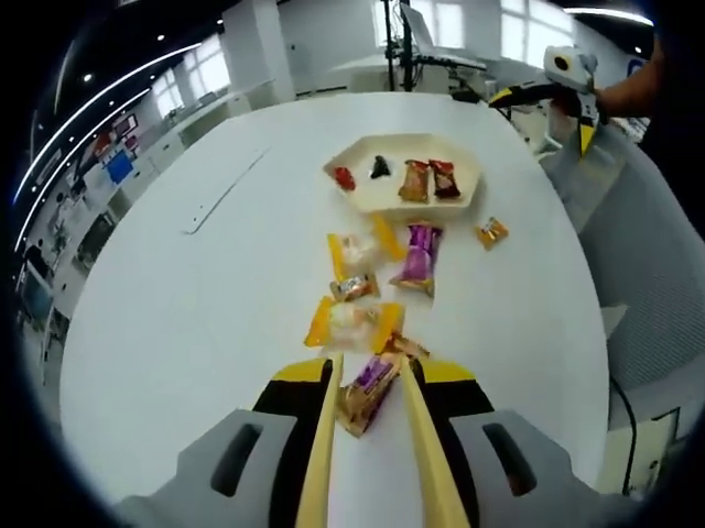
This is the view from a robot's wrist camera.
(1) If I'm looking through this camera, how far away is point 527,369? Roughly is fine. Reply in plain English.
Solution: Roughly 149 mm.
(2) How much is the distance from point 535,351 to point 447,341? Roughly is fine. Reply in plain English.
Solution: Roughly 87 mm in a straight line.
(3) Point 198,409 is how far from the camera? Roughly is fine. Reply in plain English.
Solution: Point 198,409 sits about 146 mm away.
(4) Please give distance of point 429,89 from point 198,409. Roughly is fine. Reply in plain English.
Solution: Best guess: 2699 mm.
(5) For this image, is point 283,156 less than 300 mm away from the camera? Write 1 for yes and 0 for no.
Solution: 0
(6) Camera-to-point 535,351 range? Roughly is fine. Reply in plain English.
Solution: That's 157 mm.
